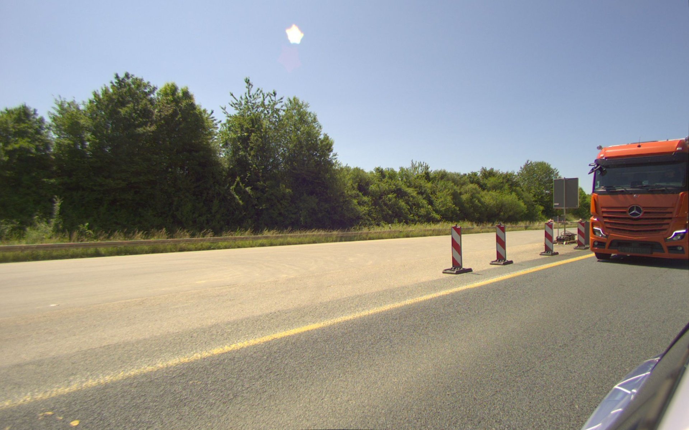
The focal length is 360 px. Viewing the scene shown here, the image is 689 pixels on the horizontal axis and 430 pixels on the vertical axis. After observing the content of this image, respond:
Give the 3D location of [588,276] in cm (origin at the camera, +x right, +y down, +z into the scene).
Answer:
(588, 150, 843)

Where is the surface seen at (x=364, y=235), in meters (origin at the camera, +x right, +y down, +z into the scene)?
(2.25, 2.15, 32.10)

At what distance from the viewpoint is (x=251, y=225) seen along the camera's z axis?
30.8m

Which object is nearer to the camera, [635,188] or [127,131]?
[635,188]

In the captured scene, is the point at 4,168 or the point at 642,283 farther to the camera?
the point at 4,168

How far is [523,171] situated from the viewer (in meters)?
80.0

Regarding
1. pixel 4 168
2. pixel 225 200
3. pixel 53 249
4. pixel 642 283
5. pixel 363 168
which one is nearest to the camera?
pixel 642 283

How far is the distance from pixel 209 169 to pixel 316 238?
1085 centimetres

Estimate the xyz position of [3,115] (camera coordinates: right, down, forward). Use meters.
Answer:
(-22.86, -6.22, 24.22)

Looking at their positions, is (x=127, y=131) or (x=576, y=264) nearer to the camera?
(x=576, y=264)

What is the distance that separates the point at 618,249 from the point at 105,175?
2887 cm

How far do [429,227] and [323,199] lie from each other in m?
13.4

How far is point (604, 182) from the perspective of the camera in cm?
1252

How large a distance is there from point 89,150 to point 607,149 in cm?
2843

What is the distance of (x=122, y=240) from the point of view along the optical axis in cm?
2002

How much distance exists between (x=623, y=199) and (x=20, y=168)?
31.8 m

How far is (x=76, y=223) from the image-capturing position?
22856 millimetres

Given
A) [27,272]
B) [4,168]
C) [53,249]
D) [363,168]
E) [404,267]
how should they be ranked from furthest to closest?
[363,168] > [4,168] > [53,249] > [27,272] > [404,267]

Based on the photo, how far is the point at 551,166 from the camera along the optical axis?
256 feet

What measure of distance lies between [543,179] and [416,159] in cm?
3516

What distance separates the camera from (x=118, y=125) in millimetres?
25566

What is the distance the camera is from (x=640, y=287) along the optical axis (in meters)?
7.24

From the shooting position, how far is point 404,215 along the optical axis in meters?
42.4
